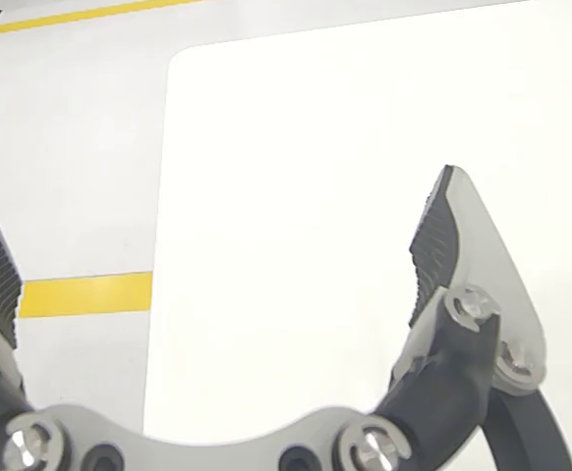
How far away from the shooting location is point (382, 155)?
379 mm

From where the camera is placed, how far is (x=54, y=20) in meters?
1.98

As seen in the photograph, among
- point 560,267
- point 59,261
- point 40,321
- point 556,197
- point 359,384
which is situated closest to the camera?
point 359,384

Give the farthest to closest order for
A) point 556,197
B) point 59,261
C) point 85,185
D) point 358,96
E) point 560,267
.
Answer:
point 85,185
point 59,261
point 358,96
point 556,197
point 560,267

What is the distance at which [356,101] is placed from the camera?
1.360 ft

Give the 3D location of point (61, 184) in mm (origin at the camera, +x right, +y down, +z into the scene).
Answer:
(-696, -147, 1382)

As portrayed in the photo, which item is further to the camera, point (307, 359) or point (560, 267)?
point (560, 267)

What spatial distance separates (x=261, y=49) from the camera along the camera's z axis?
1.522 ft

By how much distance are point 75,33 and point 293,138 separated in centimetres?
193.9

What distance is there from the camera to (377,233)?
1.121 ft

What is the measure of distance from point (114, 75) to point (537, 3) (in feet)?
5.10

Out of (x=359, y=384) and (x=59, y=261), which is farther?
(x=59, y=261)

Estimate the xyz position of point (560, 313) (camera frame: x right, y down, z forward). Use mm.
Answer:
(158, 44, 308)

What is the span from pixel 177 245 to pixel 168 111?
14.9 centimetres

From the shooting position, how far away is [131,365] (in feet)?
3.49

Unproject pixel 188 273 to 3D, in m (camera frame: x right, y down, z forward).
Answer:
(-0.067, 0.026, 0.329)

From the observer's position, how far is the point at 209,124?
0.41 m

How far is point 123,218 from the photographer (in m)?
1.30

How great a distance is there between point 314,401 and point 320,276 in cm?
7.7

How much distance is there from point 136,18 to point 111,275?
1.32 metres

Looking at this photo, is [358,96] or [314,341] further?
[358,96]

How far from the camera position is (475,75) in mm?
425

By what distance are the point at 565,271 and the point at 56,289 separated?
1135 mm
